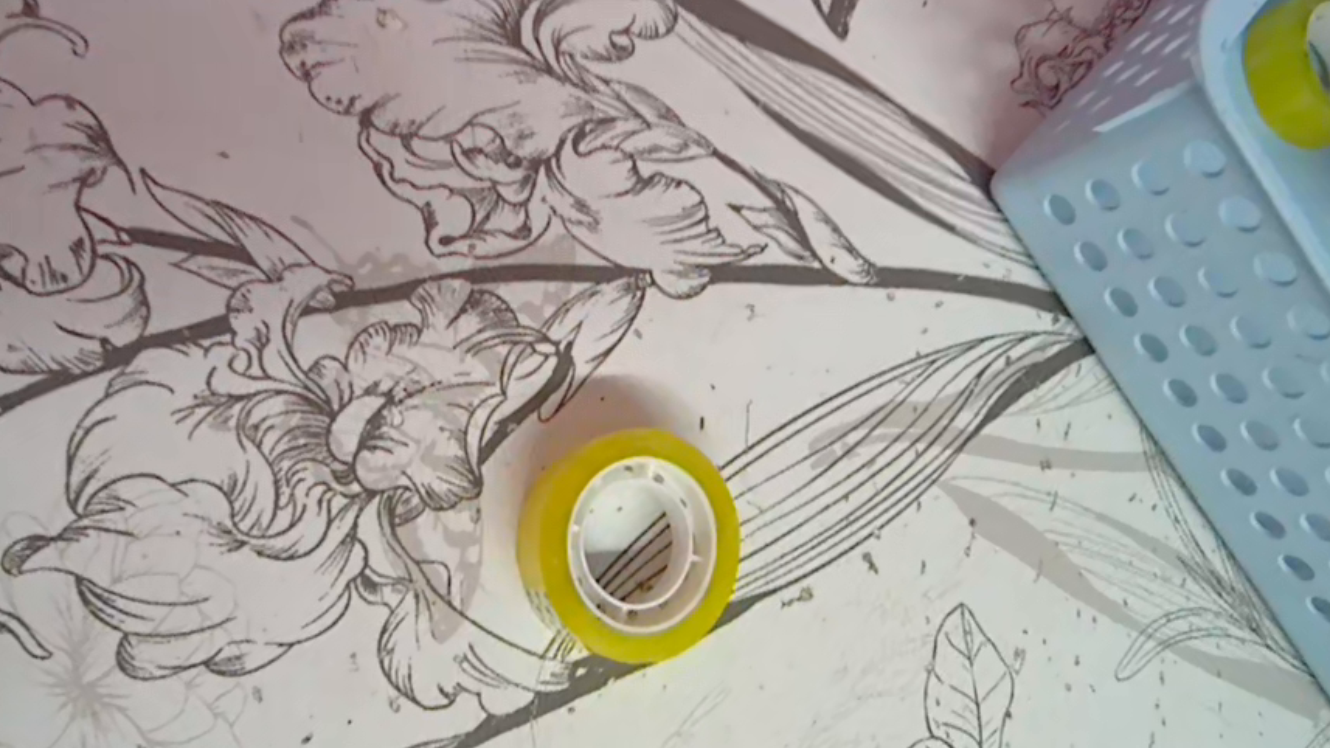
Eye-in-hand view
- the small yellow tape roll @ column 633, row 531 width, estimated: 48 millimetres
